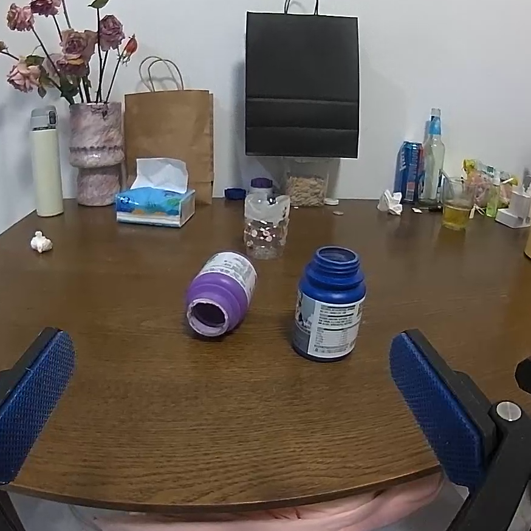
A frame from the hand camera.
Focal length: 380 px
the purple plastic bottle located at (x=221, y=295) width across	6 cm
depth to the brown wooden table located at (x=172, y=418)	25 cm
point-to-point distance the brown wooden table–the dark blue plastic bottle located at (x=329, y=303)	16 cm
